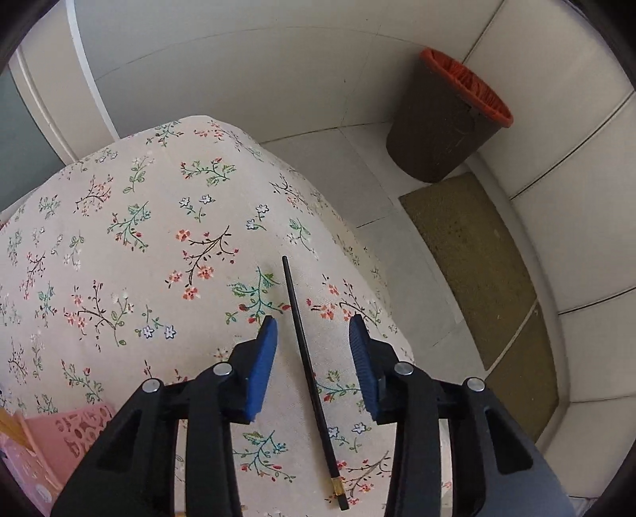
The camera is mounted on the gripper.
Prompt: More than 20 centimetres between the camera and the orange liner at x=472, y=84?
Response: Yes.

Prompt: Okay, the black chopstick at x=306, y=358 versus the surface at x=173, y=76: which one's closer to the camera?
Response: The black chopstick at x=306, y=358.

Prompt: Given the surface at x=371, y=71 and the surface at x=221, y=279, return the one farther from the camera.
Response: The surface at x=371, y=71.

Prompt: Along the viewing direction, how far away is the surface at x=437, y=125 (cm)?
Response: 41.7 centimetres.

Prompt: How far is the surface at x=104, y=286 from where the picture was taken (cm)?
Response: 14.1 centimetres.

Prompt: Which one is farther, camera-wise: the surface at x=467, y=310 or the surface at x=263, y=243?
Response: The surface at x=467, y=310.

